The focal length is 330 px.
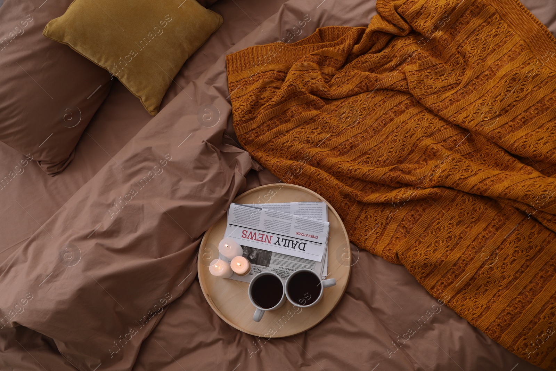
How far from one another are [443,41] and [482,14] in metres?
0.15

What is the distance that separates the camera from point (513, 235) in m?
0.95

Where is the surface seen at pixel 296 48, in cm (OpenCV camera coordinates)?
(7, -53, 127)

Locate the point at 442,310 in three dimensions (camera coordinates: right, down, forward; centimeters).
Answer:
(49, 37, 97)

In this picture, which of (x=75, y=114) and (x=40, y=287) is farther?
(x=75, y=114)

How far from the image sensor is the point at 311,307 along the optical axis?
1.00m

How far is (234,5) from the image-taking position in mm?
1391

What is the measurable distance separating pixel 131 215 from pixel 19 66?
0.65 m

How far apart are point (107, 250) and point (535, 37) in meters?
1.52

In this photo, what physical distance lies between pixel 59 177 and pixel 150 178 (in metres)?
0.45

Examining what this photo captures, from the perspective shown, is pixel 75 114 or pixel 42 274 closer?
pixel 42 274

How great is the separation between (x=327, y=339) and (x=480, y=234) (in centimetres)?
56

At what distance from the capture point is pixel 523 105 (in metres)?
1.02

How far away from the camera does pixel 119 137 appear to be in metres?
1.29

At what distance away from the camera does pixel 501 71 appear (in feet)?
3.47

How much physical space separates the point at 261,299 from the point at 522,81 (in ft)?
3.46

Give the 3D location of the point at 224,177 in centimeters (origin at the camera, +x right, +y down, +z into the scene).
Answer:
(-19, -3, 113)

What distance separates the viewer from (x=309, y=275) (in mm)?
948

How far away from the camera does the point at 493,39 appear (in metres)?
1.09

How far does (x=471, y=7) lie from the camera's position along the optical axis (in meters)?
1.12
